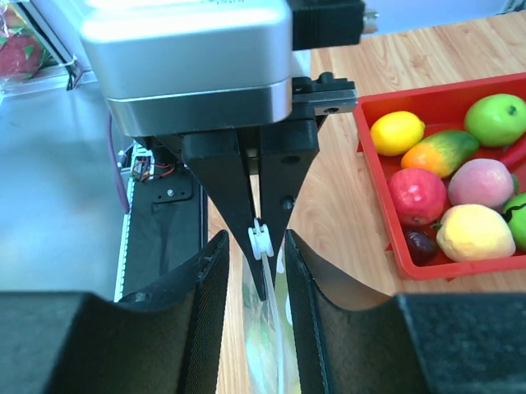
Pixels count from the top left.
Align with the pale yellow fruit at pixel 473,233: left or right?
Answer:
right
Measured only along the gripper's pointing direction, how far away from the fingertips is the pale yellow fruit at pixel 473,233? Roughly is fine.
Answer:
around 13 cm
